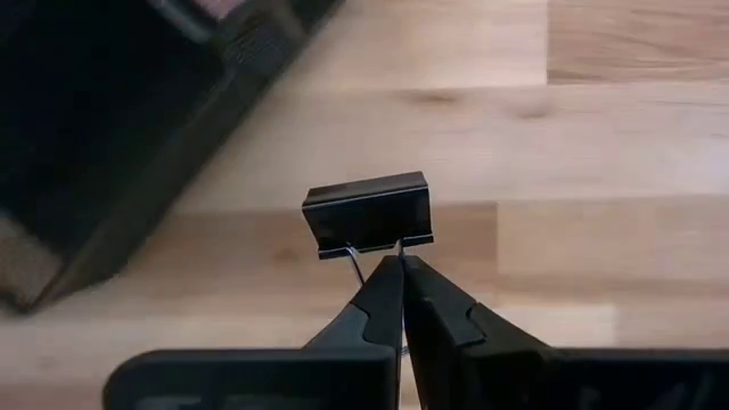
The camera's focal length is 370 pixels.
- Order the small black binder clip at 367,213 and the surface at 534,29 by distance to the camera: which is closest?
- the small black binder clip at 367,213
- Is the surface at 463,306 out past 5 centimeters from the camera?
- yes
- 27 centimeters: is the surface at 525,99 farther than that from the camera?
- no
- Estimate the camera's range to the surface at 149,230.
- 14.3 centimeters
